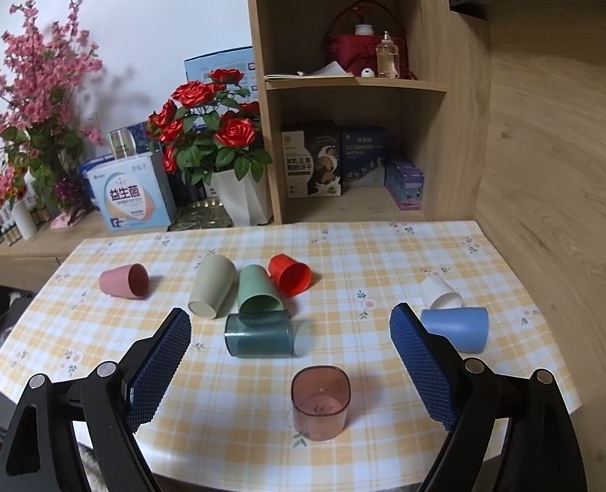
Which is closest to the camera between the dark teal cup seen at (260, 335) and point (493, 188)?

the dark teal cup seen at (260, 335)

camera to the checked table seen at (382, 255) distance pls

roughly 23.0 in

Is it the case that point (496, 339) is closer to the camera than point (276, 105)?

yes

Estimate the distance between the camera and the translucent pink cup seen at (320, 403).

roughly 12.8 in

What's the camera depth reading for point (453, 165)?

roughly 23.7 in

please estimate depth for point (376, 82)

roughly 19.6 in

